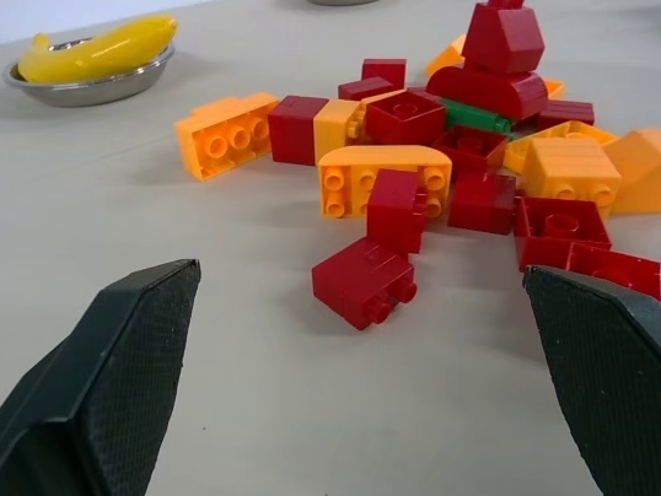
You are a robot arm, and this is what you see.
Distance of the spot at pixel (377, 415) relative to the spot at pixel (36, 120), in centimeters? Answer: 36.1 cm
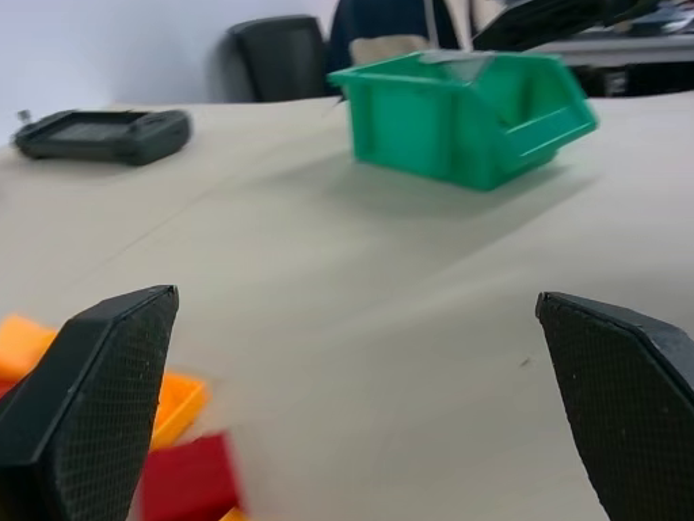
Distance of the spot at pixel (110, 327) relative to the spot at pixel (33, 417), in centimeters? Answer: 1.7 cm
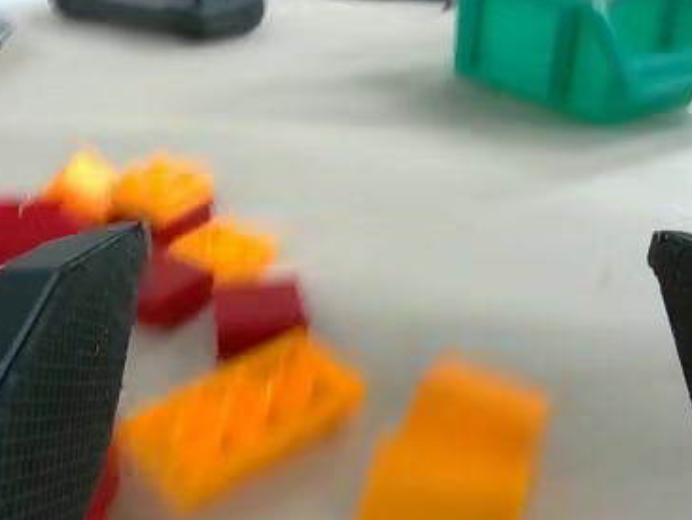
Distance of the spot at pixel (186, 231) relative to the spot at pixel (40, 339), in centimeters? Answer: 25.4 cm
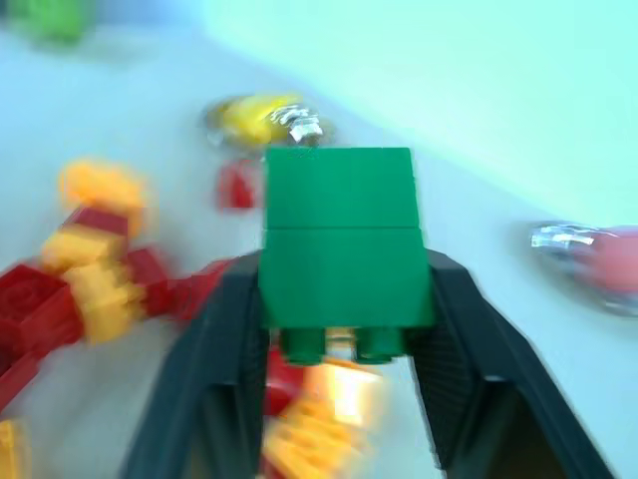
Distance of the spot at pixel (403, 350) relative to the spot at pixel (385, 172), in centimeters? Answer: 3.7 cm
